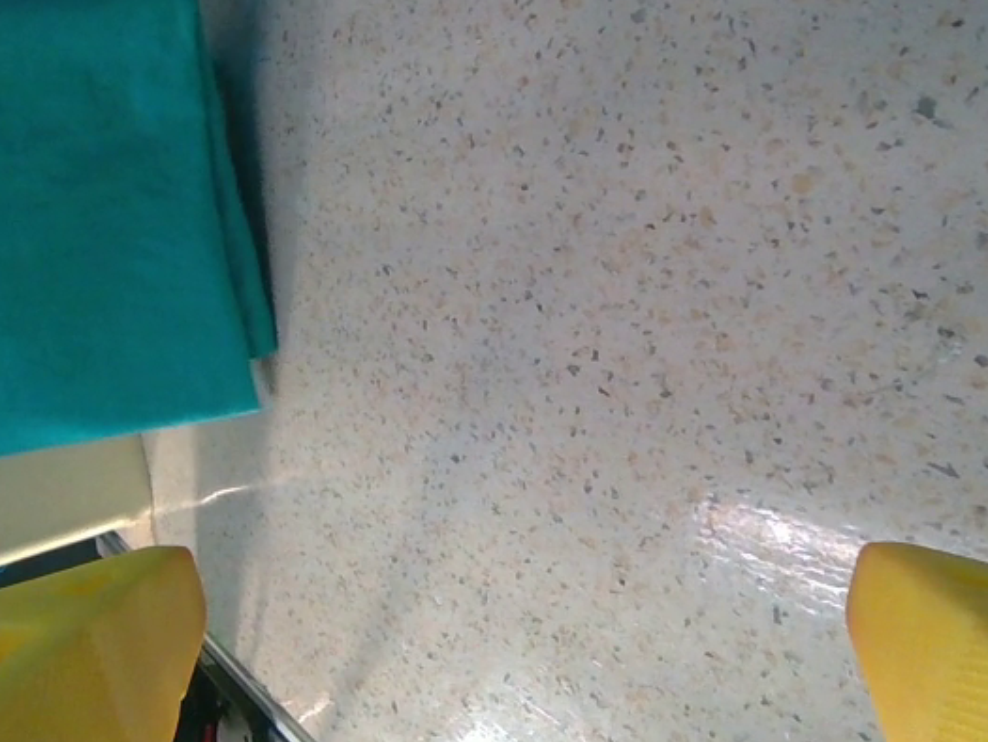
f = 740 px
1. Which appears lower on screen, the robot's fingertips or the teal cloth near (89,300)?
The robot's fingertips
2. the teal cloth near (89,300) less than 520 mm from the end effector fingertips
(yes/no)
Yes
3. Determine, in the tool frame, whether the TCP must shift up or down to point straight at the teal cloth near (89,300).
Down
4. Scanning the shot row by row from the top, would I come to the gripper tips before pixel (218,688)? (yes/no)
Yes
